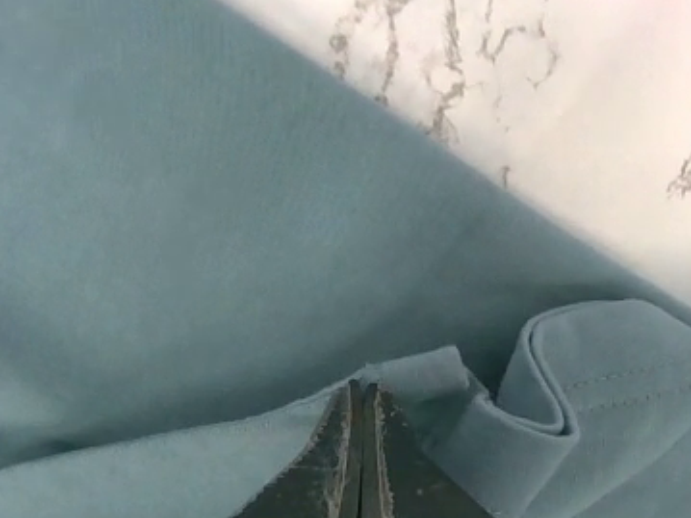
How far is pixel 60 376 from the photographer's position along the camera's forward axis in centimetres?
17.3

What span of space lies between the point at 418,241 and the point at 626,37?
7.0 cm

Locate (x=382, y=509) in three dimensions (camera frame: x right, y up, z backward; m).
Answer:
(0.004, -0.030, -0.088)

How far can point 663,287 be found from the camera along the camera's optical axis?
0.644 ft

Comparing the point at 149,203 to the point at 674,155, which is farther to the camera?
the point at 674,155

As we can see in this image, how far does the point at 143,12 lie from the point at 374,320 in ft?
0.28

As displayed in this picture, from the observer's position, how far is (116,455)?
174 mm

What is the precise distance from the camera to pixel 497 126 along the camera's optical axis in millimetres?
179

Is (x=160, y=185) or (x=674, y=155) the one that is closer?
(x=160, y=185)

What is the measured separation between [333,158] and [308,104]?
13 millimetres

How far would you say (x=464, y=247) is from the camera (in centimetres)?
18.2

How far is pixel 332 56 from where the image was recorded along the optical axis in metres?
0.17

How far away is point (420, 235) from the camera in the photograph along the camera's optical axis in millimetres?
179

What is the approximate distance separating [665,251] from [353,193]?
8.5 centimetres

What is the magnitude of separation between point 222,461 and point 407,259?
0.214 feet

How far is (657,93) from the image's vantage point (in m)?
0.18

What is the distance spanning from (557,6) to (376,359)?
94 millimetres

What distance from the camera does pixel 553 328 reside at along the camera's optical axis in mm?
183

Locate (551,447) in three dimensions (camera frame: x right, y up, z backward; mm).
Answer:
(48, -44, -170)

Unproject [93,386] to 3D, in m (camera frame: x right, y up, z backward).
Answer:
(-0.058, -0.030, -0.175)
